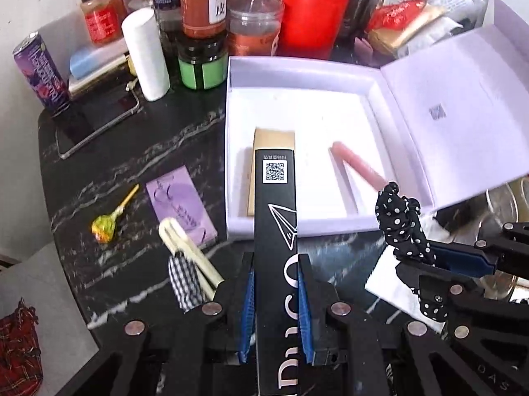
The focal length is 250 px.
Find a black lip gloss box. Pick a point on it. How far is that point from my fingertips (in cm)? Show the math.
Where the fingertips would meet: pixel (272, 259), depth ≈ 13.1 cm
Black lip gloss box: pixel (275, 212), depth ≈ 10.7 cm
Ahead = object depth - fingertip depth = 10.7 - 13.1 = -2.4 cm
Right of the fingertips ≈ 0.1 cm
Down from the fingertips ≈ -2.7 cm
Distance = √(ahead² + right² + down²) = √((-2.4)² + 0.1² + (-2.7)²) = 3.6 cm
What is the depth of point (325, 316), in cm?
7.7
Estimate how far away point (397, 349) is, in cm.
6.1
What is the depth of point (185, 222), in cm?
24.3
